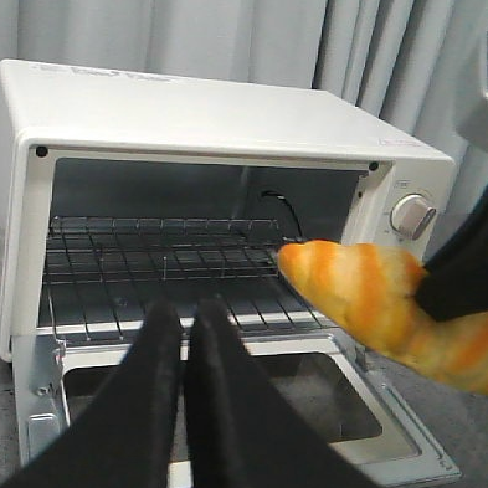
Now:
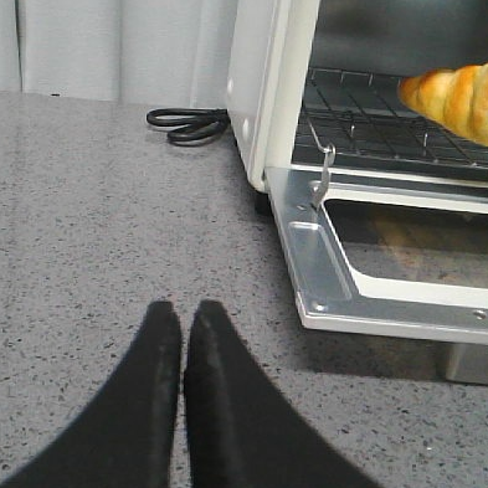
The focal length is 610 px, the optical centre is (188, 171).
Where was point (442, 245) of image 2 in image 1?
hidden
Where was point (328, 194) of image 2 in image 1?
[68, 364]
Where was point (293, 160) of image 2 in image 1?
[39, 324]
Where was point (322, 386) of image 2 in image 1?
out of view
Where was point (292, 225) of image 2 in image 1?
[31, 419]
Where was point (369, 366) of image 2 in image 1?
out of view
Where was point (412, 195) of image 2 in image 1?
hidden
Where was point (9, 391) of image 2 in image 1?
out of view
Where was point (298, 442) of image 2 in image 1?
on the gripper
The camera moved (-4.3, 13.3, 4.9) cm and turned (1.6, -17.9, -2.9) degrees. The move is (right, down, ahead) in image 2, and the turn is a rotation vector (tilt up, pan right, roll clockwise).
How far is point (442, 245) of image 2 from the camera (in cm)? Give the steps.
In image 1: hidden, so can't triangulate
Depth by eye ≈ 42.4 cm
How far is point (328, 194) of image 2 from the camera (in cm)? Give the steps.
In image 1: (68, 364)
Lens distortion: small
With the camera's turn undone = (68, 364) rotated by (-1.6, 17.9, 2.9) degrees = (250, 379)
Parallax in y = 379 - 194 = 185 px
Pixels from centre = 379 - 171 = 208 px
Depth = (focal length × move down - pixels from centre × move ahead) / parallax = (610 × 13.3 - 208 × 4.9) / 185 = (8113 - 1019.2) / 185 = 7093.8 / 185 = 38.3 cm
